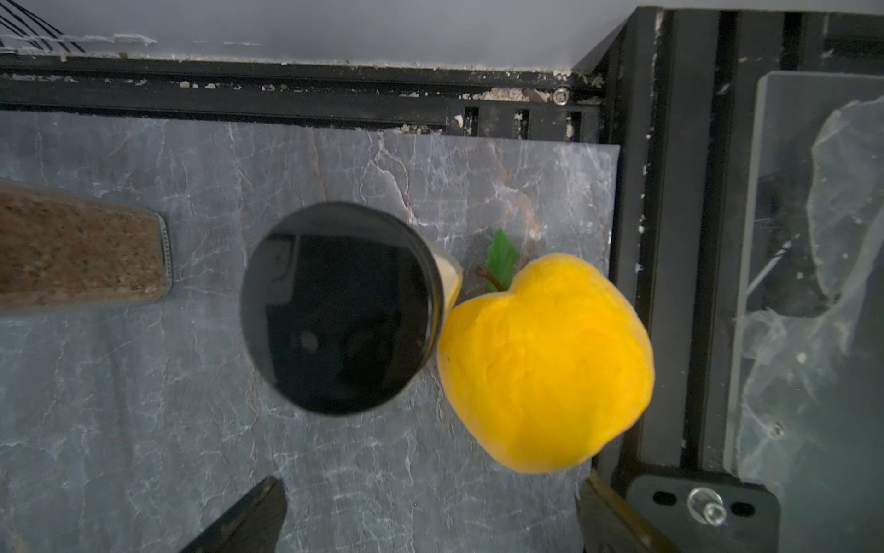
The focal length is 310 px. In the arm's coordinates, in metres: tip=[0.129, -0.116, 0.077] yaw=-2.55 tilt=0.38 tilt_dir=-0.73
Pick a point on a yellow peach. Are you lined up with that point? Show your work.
Yellow peach: pixel (544, 363)
Going straight down, the gripper lands at: (457, 362)
Offset right in the image: about 0.029 m
Offset up in the image: about 0.025 m
Image right, in the arm's axes = (cos(yaw), sin(yaw)) = (cos(-2.55), sin(-2.55)) = (-0.830, -0.558)
Image up, in the arm's axes = (-sin(yaw), cos(yaw)) = (0.558, -0.830)
Move = offset right * image right + offset up * image up = 0.029 * (-0.830, -0.558) + 0.025 * (0.558, -0.830) = (-0.010, -0.037) m
Goal = tip + move = (0.129, -0.116) + (-0.010, -0.037) = (0.119, -0.153) m
Distance to move = sqrt((-0.010)^2 + (-0.037)^2) = 0.038 m
Lined up (within 0.02 m)? 0.038 >= 0.02, so no
